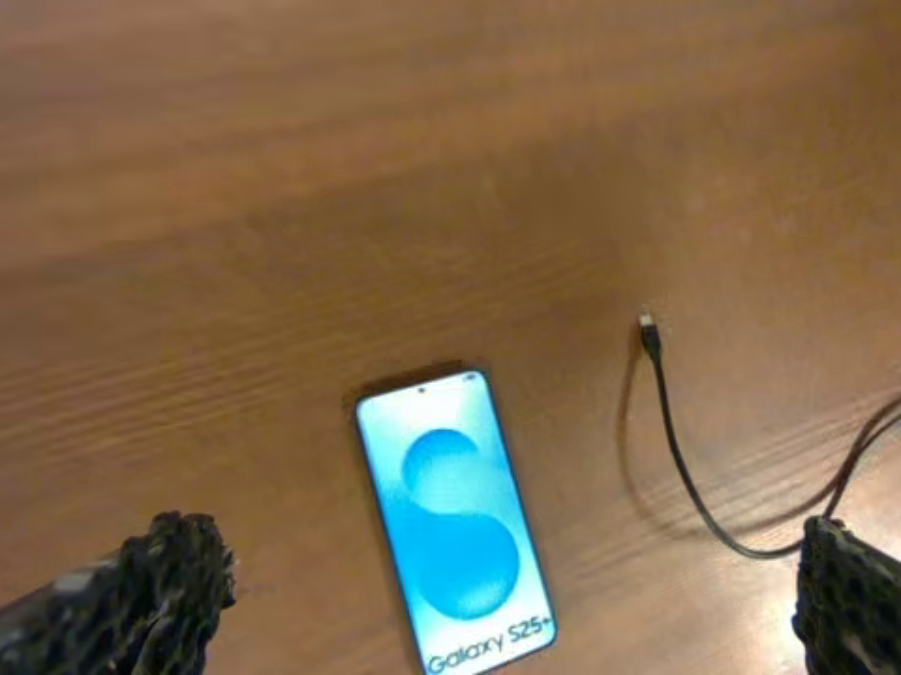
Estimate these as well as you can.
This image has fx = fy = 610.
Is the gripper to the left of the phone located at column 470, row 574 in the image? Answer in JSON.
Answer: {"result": false}
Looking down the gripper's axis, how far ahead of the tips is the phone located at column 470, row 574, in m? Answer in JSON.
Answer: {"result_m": 0.167}
